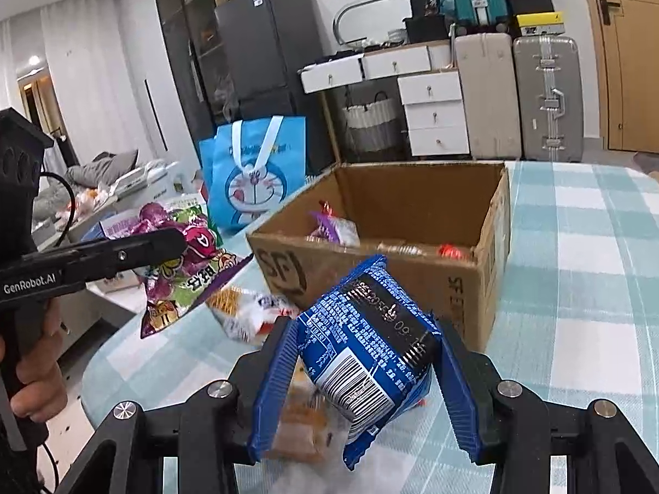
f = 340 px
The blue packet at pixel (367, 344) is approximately 4.6 cm in width.
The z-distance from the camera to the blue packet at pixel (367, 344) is 11.2 cm.
